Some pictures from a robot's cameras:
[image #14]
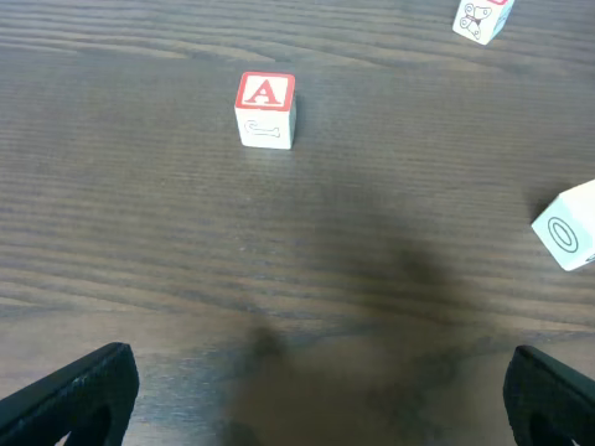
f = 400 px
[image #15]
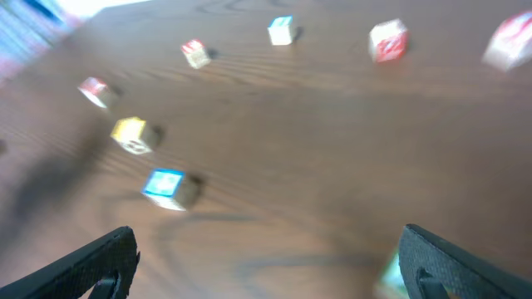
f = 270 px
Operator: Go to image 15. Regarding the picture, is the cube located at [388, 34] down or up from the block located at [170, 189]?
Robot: Up
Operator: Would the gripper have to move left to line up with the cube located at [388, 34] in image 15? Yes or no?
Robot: No
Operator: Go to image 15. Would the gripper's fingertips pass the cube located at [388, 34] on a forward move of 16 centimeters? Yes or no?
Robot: No
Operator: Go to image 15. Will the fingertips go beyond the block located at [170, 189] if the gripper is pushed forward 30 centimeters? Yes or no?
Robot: Yes
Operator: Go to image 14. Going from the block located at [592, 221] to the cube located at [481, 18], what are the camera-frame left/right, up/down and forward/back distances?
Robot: Left 1.0 centimeters; up 14.3 centimeters; forward 9.8 centimeters
